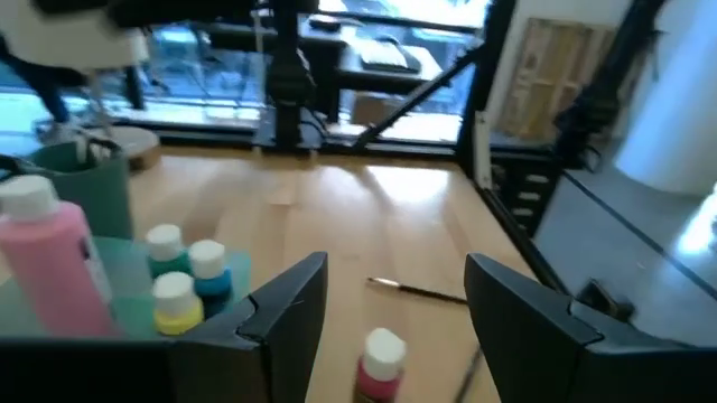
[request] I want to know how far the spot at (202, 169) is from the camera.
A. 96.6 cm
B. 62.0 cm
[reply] B
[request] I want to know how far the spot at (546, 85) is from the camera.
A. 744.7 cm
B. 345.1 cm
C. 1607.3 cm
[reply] B
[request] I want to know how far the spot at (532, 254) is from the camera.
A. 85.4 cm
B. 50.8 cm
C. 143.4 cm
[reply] B
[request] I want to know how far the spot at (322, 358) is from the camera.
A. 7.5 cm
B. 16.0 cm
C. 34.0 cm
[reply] C
